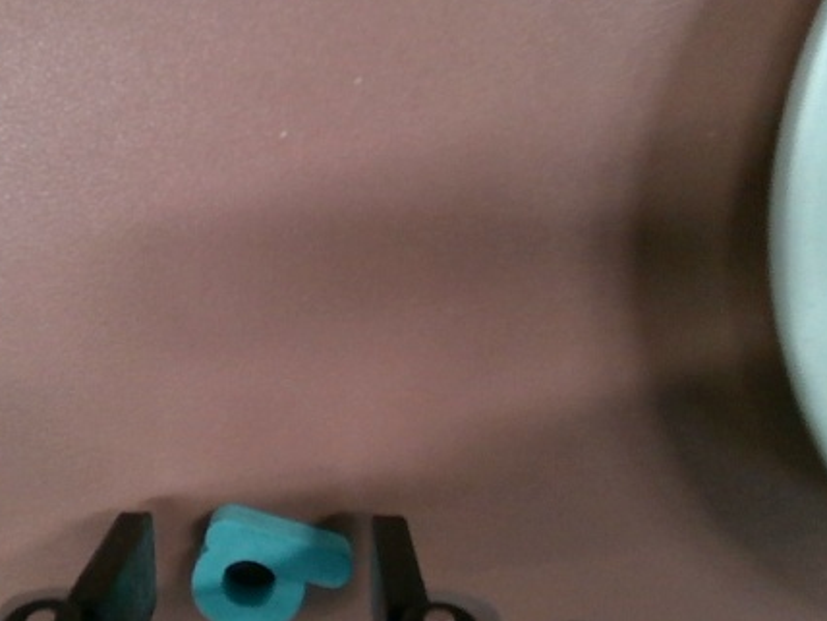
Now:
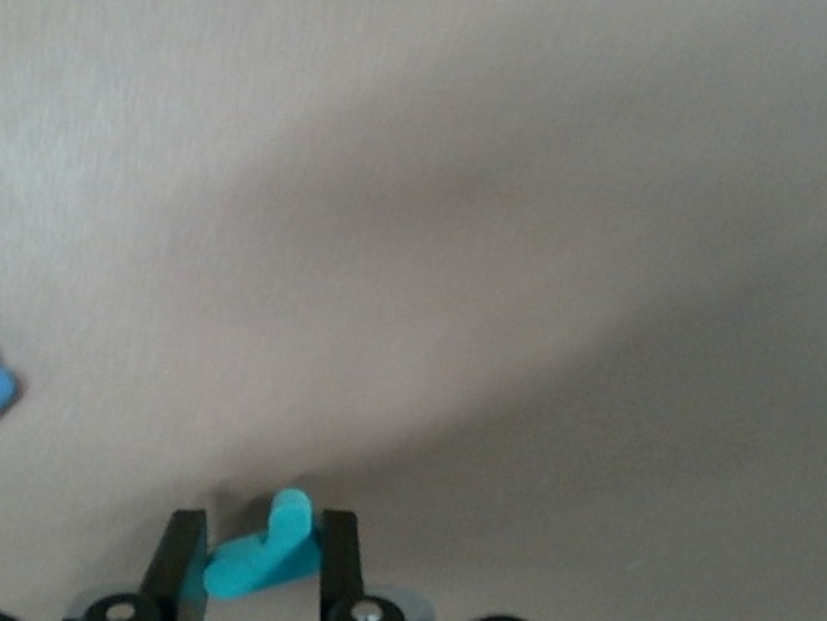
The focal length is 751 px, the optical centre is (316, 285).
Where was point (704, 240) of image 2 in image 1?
[279, 451]
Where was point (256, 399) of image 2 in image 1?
out of view
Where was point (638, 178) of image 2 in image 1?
[228, 381]
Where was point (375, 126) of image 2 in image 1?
out of view
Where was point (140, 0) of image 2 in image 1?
out of view
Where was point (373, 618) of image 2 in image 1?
on the gripper
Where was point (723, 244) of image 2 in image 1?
[296, 459]
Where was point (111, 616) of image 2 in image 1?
on the gripper
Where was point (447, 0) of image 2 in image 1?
[78, 173]
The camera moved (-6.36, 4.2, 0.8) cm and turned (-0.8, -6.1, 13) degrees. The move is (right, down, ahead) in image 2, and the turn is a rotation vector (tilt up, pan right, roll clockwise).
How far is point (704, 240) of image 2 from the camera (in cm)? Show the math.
Match in image 1: (279, 451)
Lens distortion: small
Without the rotation = (279, 451) rotated by (0.8, 6.1, -13) degrees = (395, 436)
Shift in x = 395 - 704 = -309 px
Pixels from centre = 395 - 316 = 79 px
Depth = (focal length * move right - pixels from centre * move ahead) / shift = (751 * (-6.36) - 79 * 0.8) / (-309) = (-4776.36 - 63.2) / (-309) = -4839.56 / (-309) = 15.7 cm
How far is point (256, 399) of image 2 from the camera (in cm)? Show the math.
Match in image 1: out of view, so can't triangulate
Depth: about 16.5 cm
